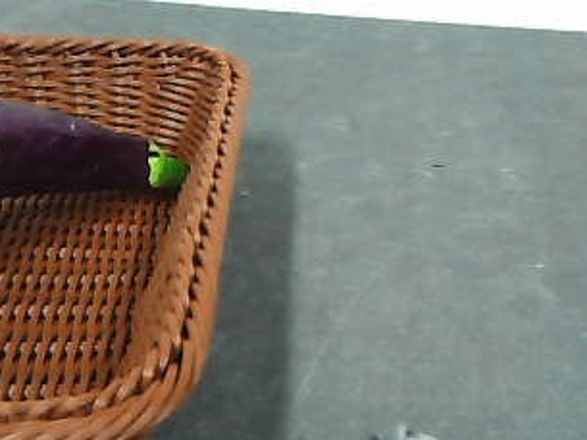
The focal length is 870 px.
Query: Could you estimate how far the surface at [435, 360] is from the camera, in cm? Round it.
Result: The depth is 34 centimetres.
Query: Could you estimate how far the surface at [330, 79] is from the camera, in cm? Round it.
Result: The depth is 60 centimetres.
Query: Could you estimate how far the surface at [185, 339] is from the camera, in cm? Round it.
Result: The depth is 24 centimetres.
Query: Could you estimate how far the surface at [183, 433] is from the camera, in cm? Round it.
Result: The depth is 30 centimetres.
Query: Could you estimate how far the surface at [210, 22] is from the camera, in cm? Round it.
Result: The depth is 70 centimetres.
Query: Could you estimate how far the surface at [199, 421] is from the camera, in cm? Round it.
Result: The depth is 30 centimetres.
